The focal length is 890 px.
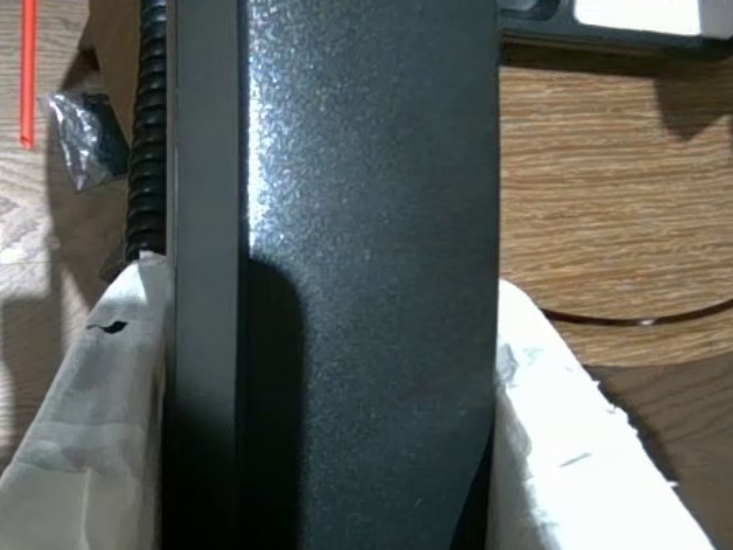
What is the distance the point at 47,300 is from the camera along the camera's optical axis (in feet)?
2.79

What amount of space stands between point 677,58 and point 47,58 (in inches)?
26.51

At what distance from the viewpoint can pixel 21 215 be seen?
84.7cm

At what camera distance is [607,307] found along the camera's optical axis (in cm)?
37.6

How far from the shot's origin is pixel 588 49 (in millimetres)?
384

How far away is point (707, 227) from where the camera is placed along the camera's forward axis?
0.40m

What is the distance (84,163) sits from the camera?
0.87 metres

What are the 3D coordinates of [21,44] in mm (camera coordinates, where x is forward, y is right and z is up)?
(869, -348, 233)

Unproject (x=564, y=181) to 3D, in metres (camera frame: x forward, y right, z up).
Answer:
(0.379, 0.078, 0.037)

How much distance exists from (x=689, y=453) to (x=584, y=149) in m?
0.87

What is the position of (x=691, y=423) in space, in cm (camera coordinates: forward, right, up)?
(115.8, 39.4, -18.6)

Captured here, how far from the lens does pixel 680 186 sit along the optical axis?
401 mm

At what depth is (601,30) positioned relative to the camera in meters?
0.36

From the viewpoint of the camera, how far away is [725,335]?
1.288ft
